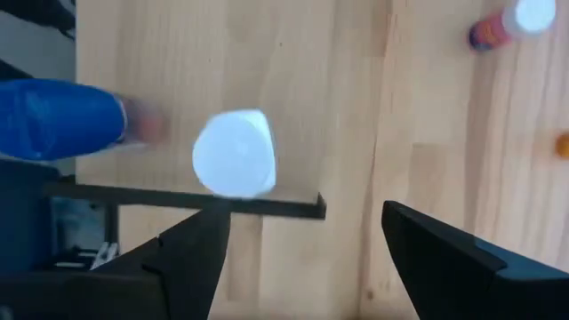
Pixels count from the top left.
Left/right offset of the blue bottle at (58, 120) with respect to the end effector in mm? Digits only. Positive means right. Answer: -116
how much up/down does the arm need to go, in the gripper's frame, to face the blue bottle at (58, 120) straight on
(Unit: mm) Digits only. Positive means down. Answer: -27
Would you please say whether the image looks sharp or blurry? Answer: Somewhat blurry
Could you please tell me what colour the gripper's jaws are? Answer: Black
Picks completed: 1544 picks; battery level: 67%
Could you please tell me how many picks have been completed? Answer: 1544 picks
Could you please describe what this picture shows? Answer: A black gripper is seen over a light wooden surface with a few objects on or around it, including a rounded white item and a small container with a white cap.
